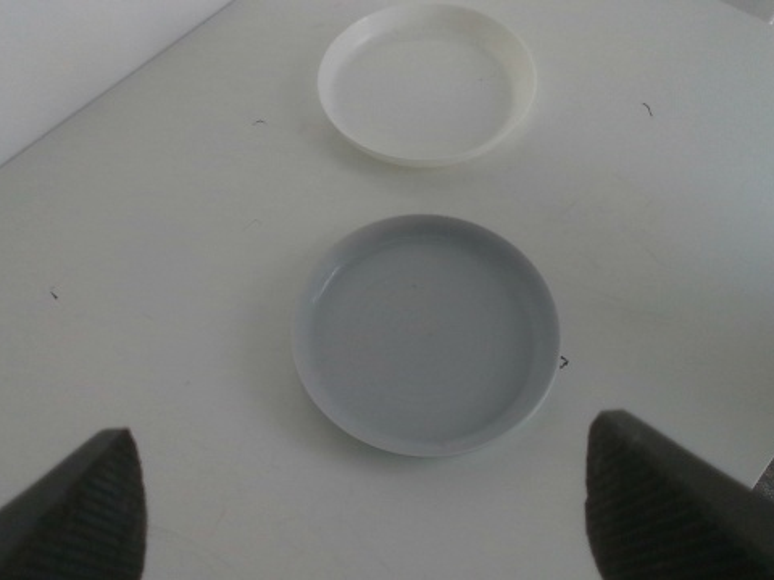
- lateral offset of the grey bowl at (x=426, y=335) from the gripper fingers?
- right 5.4cm
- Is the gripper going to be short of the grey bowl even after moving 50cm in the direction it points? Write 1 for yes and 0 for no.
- 0
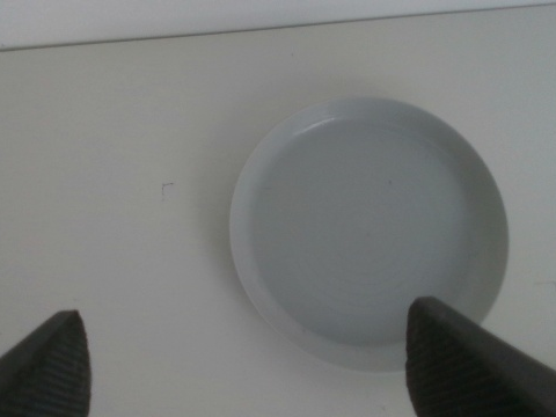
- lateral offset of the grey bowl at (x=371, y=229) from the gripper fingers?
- right 9.4cm
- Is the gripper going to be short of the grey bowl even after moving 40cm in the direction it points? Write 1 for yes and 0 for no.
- 0
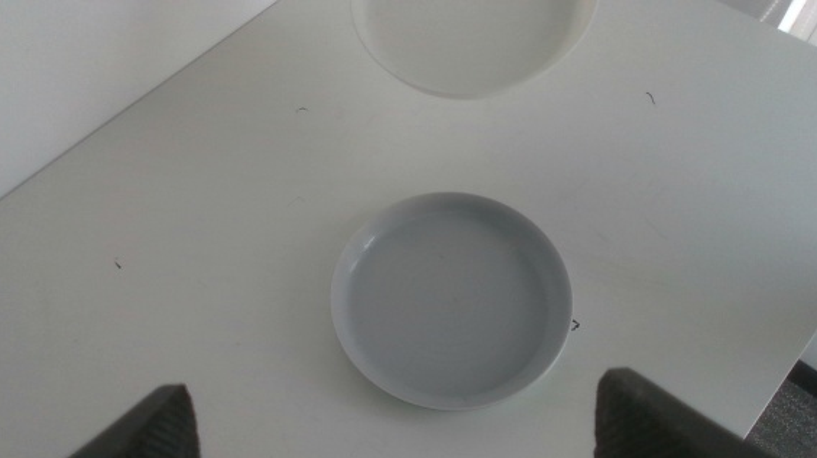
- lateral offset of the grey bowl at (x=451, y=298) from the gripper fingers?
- right 5.4cm
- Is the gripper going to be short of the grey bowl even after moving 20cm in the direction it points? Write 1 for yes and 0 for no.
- 1
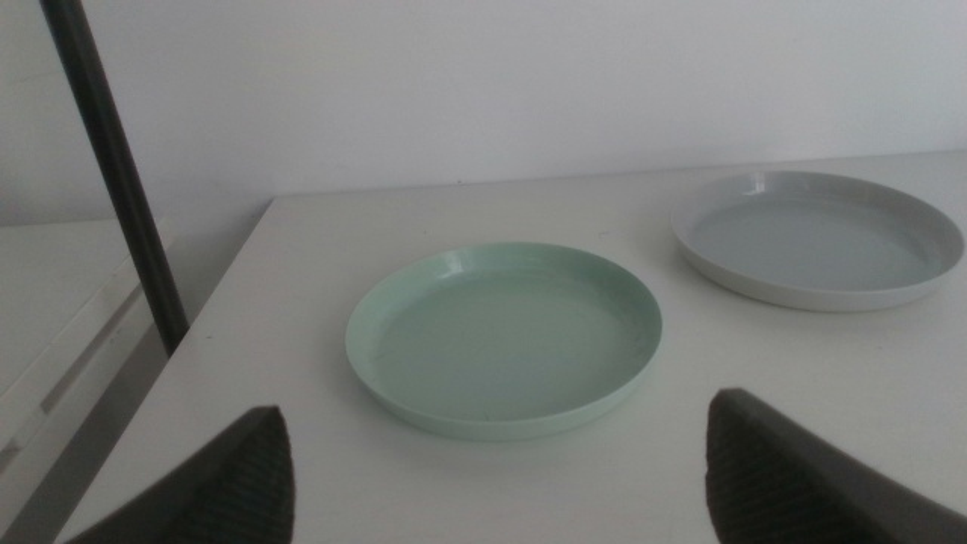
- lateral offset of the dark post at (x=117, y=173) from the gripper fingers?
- left 23.2cm
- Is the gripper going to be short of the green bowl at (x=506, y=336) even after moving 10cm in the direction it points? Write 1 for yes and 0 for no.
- 1
